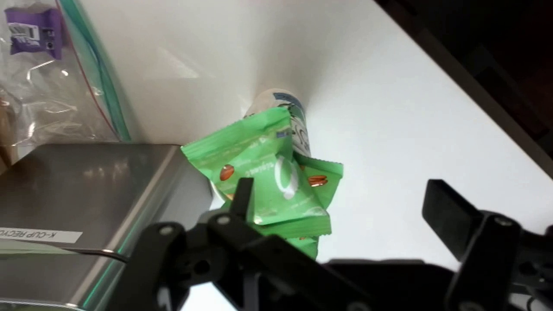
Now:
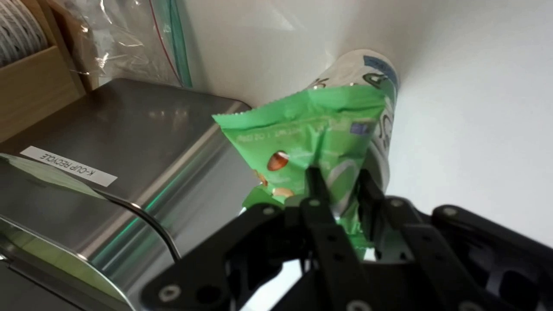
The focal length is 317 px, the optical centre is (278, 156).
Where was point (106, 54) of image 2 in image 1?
[32, 124]
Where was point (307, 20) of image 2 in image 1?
[226, 71]
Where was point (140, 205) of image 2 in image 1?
[112, 250]
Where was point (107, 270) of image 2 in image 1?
[99, 309]
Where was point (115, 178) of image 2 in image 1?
[80, 233]
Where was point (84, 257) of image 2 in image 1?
[74, 304]
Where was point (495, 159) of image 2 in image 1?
[382, 151]
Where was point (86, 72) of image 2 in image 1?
[12, 144]
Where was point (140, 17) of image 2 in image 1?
[70, 85]
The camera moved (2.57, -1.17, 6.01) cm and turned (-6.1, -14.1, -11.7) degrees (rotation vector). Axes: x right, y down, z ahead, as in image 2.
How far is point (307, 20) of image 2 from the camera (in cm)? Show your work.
Same point in image 1: (226, 71)
Lens distortion: small
With the camera's turn undone = (226, 71) rotated by (6.1, 14.1, 11.7) degrees = (326, 33)
Disparity in x = 326 - 307 = 19 px
Pixels from centre = 326 - 278 = 48 px
Depth = (focal length × move right - pixels from centre × move ahead) / disparity = (317 × 2.57 - 48 × 6.01) / 19 = (814.69 - 288.48) / 19 = 526.21 / 19 = 27.7 cm
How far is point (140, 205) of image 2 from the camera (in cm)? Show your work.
Same point in image 1: (112, 250)
Lens distortion: small
With the camera's turn undone = (112, 250) rotated by (6.1, 14.1, 11.7) degrees = (193, 183)
Disparity in x = 193 - 140 = 53 px
Pixels from centre = 193 - 278 = -85 px
Depth = (focal length × move right - pixels from centre × move ahead) / disparity = (317 × 2.57 - (-85) × 6.01) / 53 = (814.69 - (-510.85)) / 53 = 1325.54 / 53 = 25.0 cm
